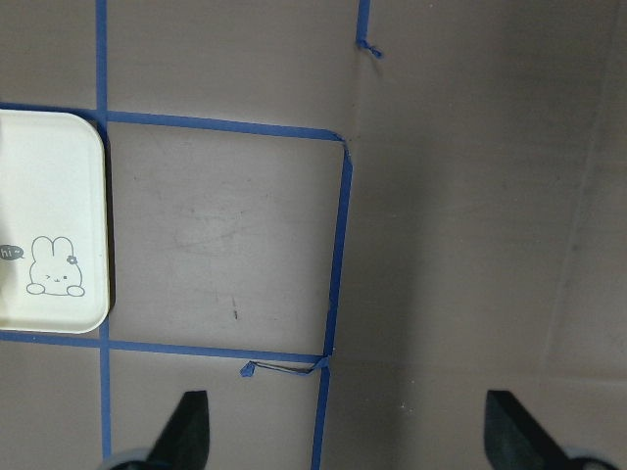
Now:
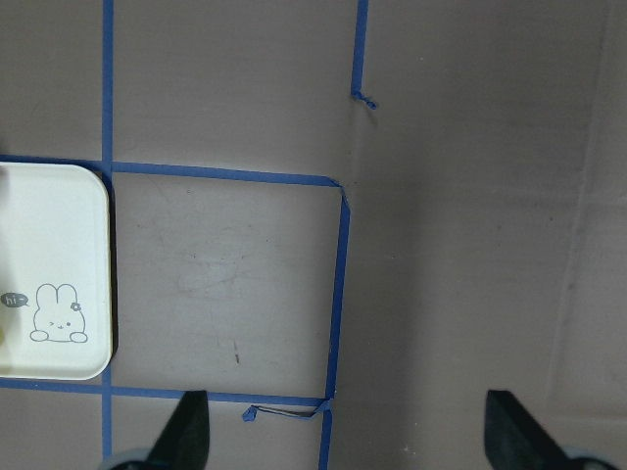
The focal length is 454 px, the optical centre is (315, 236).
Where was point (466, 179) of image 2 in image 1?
[473, 135]
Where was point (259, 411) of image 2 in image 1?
[257, 367]
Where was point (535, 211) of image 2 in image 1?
[542, 169]
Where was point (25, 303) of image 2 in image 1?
[21, 255]
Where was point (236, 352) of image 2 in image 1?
[235, 309]
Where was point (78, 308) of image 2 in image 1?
[75, 262]
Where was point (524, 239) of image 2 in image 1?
[530, 198]
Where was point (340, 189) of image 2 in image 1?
[342, 143]
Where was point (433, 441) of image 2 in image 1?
[430, 399]
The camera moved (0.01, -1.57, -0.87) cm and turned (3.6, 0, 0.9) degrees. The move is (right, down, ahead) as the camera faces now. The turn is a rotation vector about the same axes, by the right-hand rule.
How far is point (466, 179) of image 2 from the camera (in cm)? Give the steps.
Match in image 1: (473, 135)
Lens distortion: small
Without the rotation = (473, 135) rotated by (-3.6, 0, -0.9) degrees = (470, 162)
Shift in y = 162 - 179 = -17 px
Pixels from centre = 162 - 236 = -74 px
Depth = (focal length × move down - pixels from centre × move ahead) / shift = (454 × (-1.57) - (-74) × (-0.87)) / (-17) = (-712.78 - 64.38) / (-17) = -777.16 / (-17) = 45.7 cm
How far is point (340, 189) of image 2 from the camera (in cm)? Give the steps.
Match in image 1: (342, 143)
Lens distortion: small
Without the rotation = (342, 143) rotated by (-3.6, 0, -0.9) degrees = (340, 172)
Shift in y = 172 - 189 = -17 px
Pixels from centre = 172 - 236 = -64 px
Depth = (focal length × move down - pixels from centre × move ahead) / shift = (454 × (-1.57) - (-64) × (-0.87)) / (-17) = (-712.78 - 55.68) / (-17) = -768.46 / (-17) = 45.2 cm
